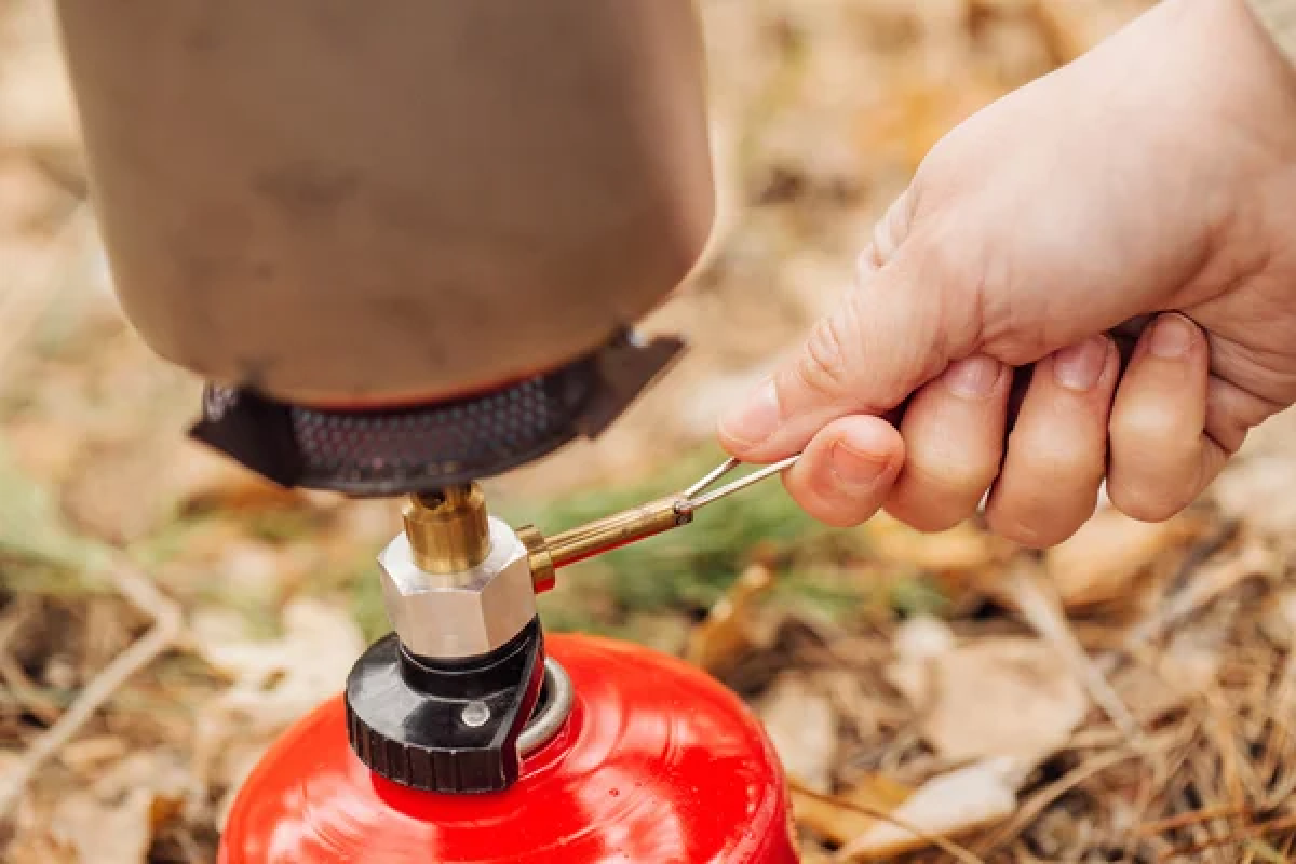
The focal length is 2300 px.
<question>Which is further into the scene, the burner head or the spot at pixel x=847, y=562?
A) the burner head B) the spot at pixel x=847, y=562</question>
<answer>B) the spot at pixel x=847, y=562</answer>
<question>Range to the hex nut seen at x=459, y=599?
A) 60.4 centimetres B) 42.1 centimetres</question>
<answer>B) 42.1 centimetres</answer>
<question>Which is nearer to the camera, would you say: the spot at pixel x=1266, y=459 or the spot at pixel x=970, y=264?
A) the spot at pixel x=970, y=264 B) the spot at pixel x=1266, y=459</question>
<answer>A) the spot at pixel x=970, y=264</answer>
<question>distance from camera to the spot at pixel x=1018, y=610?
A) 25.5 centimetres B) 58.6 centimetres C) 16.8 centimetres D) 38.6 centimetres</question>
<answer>B) 58.6 centimetres</answer>
